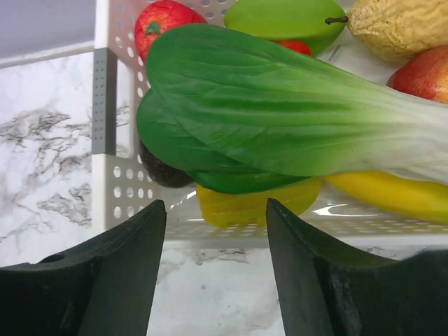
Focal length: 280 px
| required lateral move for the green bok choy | right |
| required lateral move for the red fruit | left |
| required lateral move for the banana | right |
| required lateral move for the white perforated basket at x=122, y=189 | left |
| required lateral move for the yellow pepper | right |
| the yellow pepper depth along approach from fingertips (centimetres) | 2.8 |
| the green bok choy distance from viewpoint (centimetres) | 14.7 |
